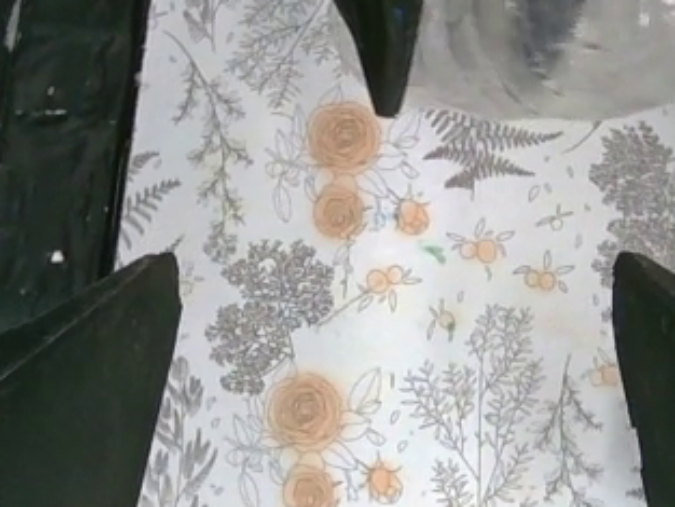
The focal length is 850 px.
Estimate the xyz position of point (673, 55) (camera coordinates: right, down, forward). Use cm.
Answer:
(6.8, -4.0, 16.4)

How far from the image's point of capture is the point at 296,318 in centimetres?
45.8

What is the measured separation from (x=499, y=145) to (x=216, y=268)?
0.166 meters

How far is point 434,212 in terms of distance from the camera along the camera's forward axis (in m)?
0.458

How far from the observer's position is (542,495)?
454 mm

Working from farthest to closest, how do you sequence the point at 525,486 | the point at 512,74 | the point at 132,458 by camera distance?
the point at 525,486
the point at 512,74
the point at 132,458

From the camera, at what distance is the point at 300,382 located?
0.457m

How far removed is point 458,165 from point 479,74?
0.788ft

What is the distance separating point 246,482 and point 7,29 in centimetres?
27.5

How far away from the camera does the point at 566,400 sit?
0.455 meters

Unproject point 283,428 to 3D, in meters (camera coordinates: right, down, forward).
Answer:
(-0.027, 0.090, 0.457)

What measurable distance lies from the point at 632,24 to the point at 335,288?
0.308 metres

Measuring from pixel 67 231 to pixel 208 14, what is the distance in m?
0.140

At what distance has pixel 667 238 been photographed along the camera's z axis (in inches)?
17.93

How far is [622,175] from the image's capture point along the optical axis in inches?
17.98

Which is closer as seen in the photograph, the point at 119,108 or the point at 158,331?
the point at 158,331

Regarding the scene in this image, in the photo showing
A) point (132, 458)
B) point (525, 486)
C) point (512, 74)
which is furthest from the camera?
point (525, 486)

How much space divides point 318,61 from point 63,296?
0.185m

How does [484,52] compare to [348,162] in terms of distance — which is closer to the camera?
[484,52]

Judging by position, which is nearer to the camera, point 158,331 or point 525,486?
point 158,331

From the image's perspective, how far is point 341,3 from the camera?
0.267 metres

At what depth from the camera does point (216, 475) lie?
1.500ft

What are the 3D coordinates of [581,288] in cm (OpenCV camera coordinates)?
(13.2, 1.9, 45.6)
